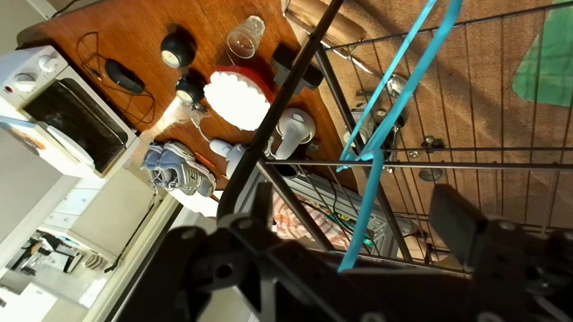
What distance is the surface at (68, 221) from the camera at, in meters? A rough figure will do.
Close to 3.02 m.
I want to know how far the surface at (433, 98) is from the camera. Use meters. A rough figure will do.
0.55 m.
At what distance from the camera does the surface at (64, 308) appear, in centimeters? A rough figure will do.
It's roughly 315 cm from the lens.
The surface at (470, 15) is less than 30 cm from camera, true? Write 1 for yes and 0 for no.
0
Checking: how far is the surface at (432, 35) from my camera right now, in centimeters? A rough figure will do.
Close to 47 cm.
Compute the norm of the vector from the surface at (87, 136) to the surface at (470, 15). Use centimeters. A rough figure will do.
Looks like 99 cm.
